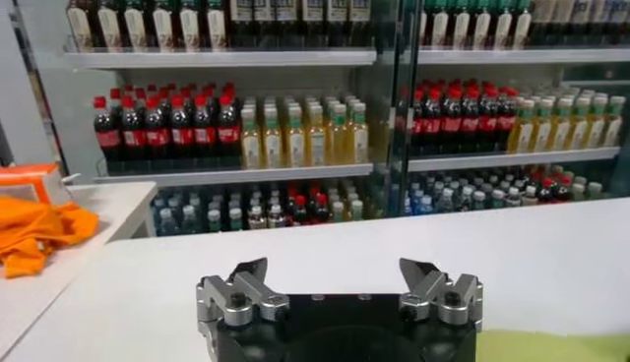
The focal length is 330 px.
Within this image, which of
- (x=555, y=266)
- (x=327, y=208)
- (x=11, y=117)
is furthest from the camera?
(x=11, y=117)

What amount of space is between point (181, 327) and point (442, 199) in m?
1.04

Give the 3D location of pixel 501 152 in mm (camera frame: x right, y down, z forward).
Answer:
(685, -122, 1186)

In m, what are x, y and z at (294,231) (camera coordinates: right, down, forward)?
(-0.036, 0.079, 0.567)

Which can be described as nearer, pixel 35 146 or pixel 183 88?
pixel 183 88

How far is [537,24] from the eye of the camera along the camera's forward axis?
3.508ft

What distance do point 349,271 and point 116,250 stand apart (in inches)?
14.66

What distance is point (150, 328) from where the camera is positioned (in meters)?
0.37

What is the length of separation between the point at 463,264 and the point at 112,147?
0.99m

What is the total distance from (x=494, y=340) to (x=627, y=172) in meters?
1.33

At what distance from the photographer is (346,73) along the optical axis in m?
1.27

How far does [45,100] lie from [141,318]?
741mm

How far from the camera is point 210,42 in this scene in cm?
94.9

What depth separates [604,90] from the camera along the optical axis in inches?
51.08

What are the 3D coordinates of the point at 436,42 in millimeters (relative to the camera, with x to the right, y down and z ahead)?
(392, -462, 1041)

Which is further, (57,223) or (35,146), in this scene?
(35,146)

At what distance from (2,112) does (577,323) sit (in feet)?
6.58

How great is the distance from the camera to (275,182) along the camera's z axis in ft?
4.23

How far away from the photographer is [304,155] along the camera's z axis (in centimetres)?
108.2

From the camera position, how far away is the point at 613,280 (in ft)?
1.47

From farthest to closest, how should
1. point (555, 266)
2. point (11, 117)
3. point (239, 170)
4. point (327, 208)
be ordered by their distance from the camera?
point (11, 117) → point (327, 208) → point (239, 170) → point (555, 266)

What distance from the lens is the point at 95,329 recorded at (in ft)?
1.22

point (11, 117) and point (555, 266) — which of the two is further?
point (11, 117)
